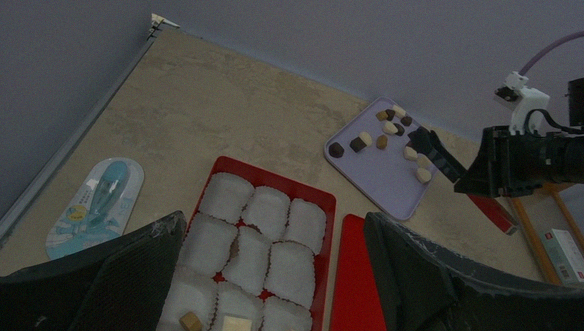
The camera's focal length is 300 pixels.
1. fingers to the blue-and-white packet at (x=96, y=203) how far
roughly 35.7 cm
